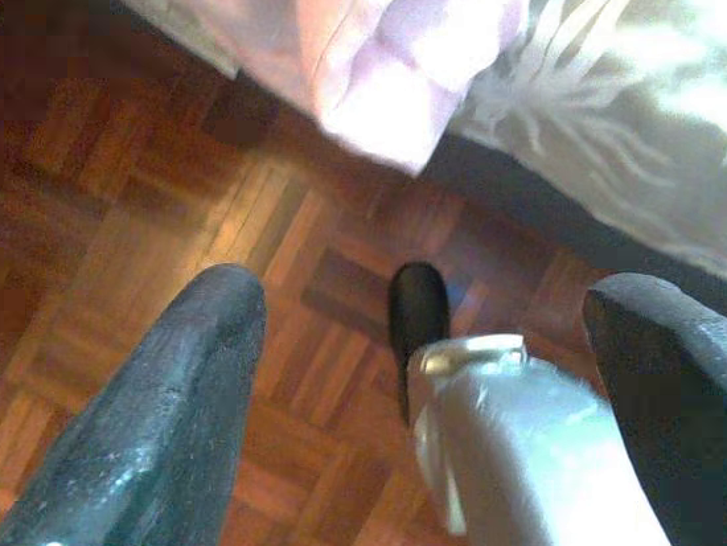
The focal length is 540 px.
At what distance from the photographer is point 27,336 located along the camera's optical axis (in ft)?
2.239

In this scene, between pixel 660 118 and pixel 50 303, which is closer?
pixel 660 118

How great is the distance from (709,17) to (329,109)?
0.541 feet

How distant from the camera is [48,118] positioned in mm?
670

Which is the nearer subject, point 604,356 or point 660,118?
point 604,356

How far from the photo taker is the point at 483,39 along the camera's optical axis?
219mm

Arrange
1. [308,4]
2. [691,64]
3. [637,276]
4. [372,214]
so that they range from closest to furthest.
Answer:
[637,276] → [308,4] → [691,64] → [372,214]

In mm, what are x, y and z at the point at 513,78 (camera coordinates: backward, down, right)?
(-270, -100, 78)

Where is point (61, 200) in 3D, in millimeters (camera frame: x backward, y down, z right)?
(-673, -90, -372)

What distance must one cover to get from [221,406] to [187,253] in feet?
2.056

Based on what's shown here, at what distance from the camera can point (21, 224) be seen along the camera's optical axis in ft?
2.220

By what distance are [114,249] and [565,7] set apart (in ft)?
1.969

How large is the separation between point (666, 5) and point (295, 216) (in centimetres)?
49.3

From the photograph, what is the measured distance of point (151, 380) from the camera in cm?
6.4

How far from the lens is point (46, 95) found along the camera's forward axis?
2.192 ft

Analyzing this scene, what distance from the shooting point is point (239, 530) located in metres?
0.682

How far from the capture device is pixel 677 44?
221 mm

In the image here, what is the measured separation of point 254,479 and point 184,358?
2.197 ft

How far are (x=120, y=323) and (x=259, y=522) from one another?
305 millimetres

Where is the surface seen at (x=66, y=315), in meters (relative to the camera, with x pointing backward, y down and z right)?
(-0.678, 0.053, -0.368)

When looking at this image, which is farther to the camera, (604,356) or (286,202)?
(286,202)

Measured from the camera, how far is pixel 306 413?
673 mm

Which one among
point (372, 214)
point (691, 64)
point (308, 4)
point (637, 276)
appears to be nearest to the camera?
point (637, 276)
